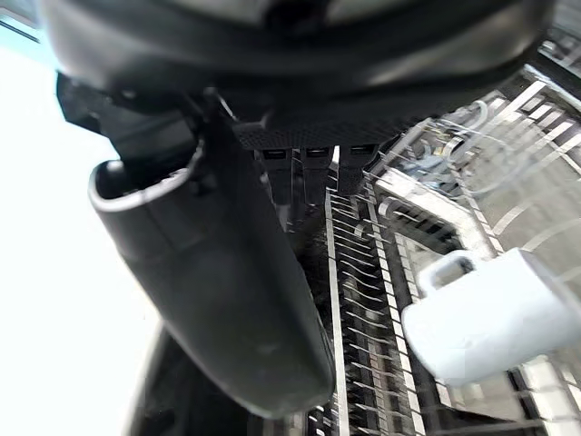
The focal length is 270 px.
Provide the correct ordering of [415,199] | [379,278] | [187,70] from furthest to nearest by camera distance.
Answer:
[415,199] > [379,278] > [187,70]

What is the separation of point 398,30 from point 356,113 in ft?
0.056

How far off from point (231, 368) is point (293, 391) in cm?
2.1

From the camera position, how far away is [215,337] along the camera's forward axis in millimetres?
62

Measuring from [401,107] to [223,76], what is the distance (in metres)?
0.035

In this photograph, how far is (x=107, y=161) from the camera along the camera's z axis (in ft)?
0.171

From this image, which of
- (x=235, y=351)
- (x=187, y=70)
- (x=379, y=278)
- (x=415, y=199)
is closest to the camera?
(x=187, y=70)

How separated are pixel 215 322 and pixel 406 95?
6.0 centimetres

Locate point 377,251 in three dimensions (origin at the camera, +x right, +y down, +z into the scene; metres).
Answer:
(0.134, 0.049, 0.443)

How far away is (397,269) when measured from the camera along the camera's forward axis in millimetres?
442

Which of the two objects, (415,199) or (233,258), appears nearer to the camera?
(233,258)

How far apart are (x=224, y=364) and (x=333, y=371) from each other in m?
0.038

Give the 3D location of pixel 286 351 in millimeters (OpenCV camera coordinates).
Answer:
(-2, 33, 69)

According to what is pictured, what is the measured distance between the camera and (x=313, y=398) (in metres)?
0.081

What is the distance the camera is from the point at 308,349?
73mm

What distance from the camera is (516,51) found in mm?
47

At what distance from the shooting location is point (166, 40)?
4.1cm

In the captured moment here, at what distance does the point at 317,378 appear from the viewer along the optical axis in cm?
7.8

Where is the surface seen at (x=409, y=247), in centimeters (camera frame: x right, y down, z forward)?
(21.2, 4.9, 50.2)

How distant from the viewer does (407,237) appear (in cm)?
51.8

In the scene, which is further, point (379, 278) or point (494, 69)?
point (379, 278)

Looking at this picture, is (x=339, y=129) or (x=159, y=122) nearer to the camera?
(x=159, y=122)

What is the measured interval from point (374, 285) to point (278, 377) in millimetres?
354
